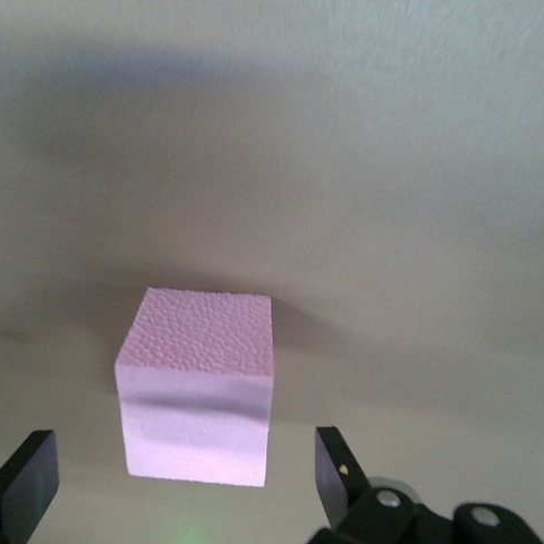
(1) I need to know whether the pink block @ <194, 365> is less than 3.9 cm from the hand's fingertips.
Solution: yep
